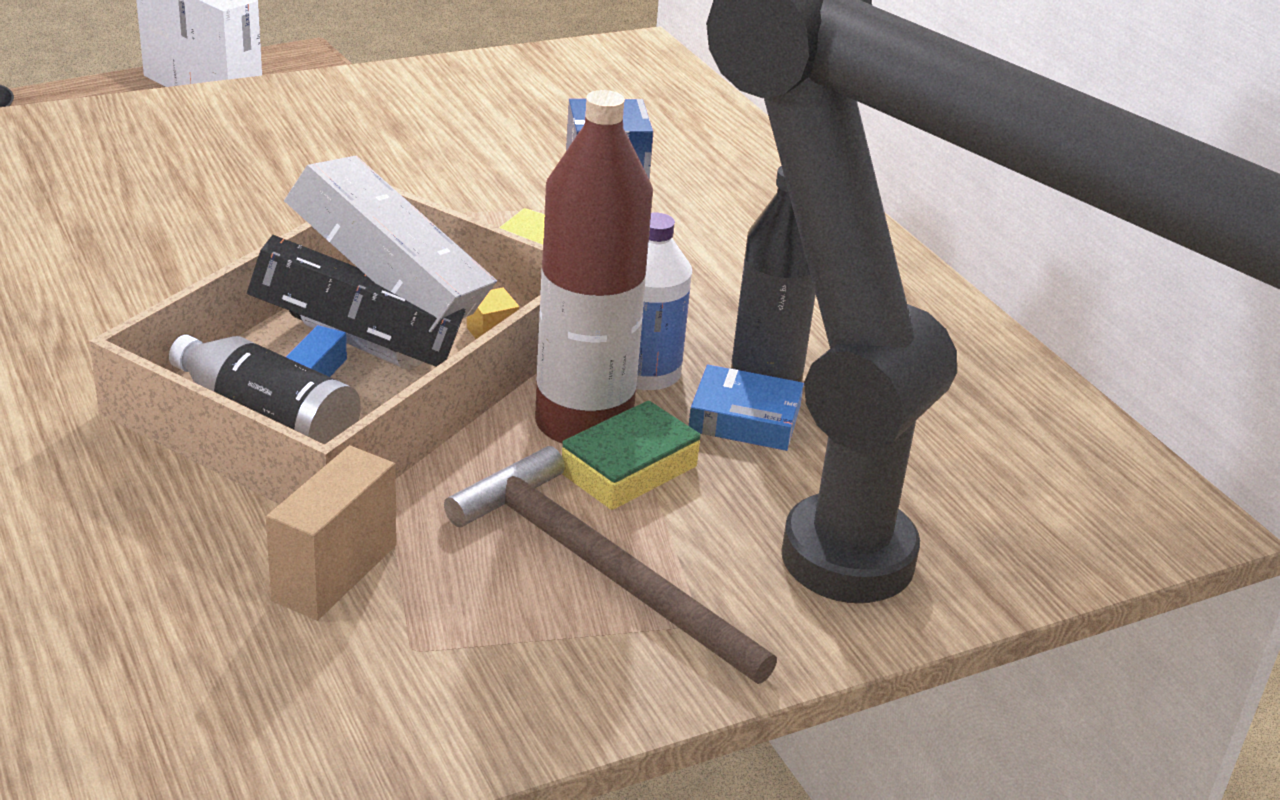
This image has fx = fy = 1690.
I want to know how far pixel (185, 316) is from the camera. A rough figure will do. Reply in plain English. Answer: Estimated at 1.5 m.
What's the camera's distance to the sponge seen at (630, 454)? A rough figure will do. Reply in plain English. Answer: About 1.4 m.
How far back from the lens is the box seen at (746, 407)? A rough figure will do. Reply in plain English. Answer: Estimated at 1.5 m.
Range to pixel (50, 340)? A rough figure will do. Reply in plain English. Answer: 1.6 m.
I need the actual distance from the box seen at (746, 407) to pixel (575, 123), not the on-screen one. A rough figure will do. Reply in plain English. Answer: Best guess: 0.3 m.
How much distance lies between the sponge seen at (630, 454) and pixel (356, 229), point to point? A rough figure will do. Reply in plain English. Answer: Roughly 0.3 m in a straight line.
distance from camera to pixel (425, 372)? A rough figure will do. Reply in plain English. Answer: Maybe 1.6 m.
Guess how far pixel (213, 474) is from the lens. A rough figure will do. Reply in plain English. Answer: I'd estimate 1.4 m.
